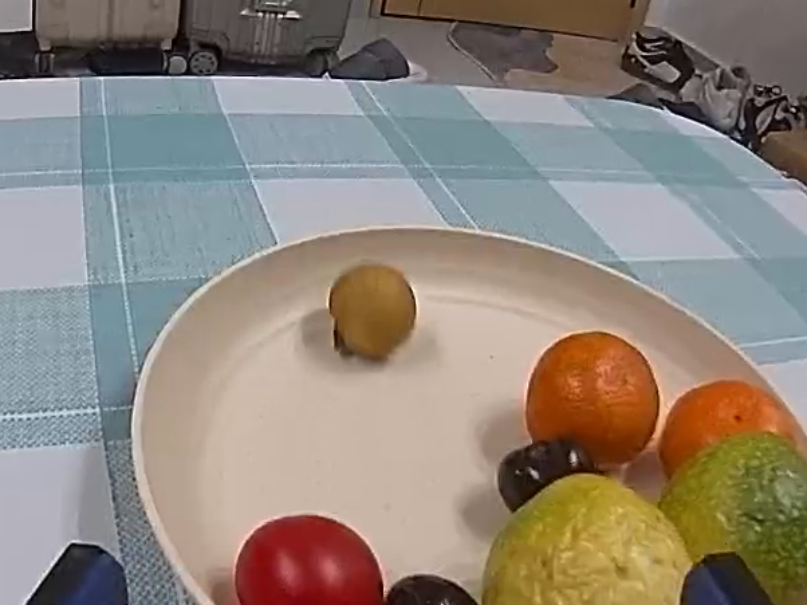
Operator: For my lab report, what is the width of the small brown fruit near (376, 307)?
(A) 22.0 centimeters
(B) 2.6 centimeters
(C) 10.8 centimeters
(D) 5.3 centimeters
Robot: (B) 2.6 centimeters
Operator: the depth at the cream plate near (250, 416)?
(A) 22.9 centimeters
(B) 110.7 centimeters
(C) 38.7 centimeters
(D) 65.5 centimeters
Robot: (A) 22.9 centimeters
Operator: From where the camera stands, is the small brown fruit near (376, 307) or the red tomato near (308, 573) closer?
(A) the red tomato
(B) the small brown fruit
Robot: (A) the red tomato
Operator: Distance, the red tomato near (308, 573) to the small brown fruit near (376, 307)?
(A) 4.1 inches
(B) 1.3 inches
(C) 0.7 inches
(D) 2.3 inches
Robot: (A) 4.1 inches
